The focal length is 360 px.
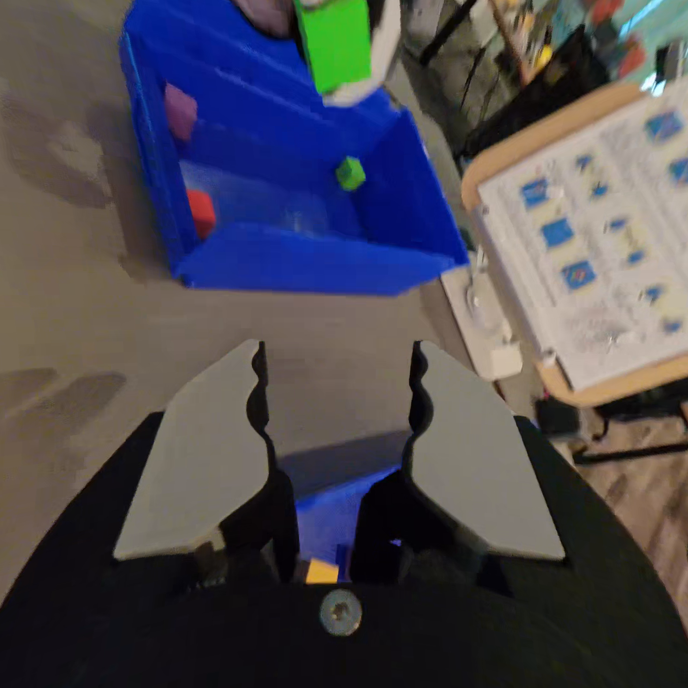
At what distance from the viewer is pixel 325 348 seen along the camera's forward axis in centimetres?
35.7

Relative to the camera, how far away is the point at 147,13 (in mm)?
284

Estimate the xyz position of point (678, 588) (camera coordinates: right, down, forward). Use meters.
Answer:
(2.590, 1.901, 2.656)

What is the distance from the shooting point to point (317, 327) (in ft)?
1.185

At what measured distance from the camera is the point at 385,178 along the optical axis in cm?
47.1

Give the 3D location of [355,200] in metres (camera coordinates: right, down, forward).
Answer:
(0.014, -0.190, 0.492)

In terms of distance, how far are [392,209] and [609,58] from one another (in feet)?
21.821

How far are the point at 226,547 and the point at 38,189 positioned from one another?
0.300 metres

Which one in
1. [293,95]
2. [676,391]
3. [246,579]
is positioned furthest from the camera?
[676,391]

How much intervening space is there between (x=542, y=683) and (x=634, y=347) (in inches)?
19.28

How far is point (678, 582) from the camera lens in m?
2.691

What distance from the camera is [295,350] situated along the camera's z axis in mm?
333

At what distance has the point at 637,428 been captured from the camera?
11.217 ft

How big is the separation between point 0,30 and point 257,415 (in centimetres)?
38.4

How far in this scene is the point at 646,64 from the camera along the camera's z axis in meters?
4.966

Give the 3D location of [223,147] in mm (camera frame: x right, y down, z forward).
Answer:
(-122, -196, 371)

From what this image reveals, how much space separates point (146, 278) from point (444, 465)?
0.270 m

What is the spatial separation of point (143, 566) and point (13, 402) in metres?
0.205

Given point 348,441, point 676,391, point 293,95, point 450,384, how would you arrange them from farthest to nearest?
point 676,391 > point 293,95 > point 348,441 > point 450,384

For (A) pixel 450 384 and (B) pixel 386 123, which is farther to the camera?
(B) pixel 386 123

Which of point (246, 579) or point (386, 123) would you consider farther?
point (386, 123)

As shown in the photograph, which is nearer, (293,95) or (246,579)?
(246,579)

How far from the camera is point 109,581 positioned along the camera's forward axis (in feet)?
0.176
